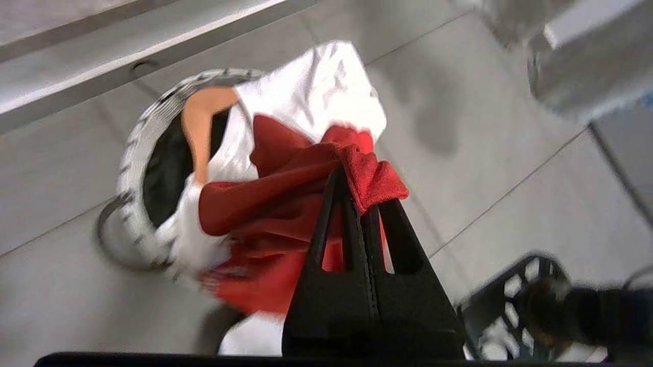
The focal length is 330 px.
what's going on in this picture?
a black gripper is holding a piece of red cloth above a round basket with white cloth in it, on a grey tiled floor.
Would you say point [375, 70] or point [39, 64] is farther from the camera?
Between point [375, 70] and point [39, 64], the greater distance from the camera belongs to point [375, 70].
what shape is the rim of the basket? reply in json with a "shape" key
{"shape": "round"}
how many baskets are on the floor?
there is one basket on the floor.
How much distance separates the camera from the laundry basket at [133, 168]? Give it in centimetres. No need to be exact.
From the viewpoint of this photo, the laundry basket at [133, 168] is 53 centimeters away.
What's farther from the viewpoint: point [444, 155] or point [142, 208]?
When point [444, 155] and point [142, 208] are compared by camera distance, the farther is point [444, 155].
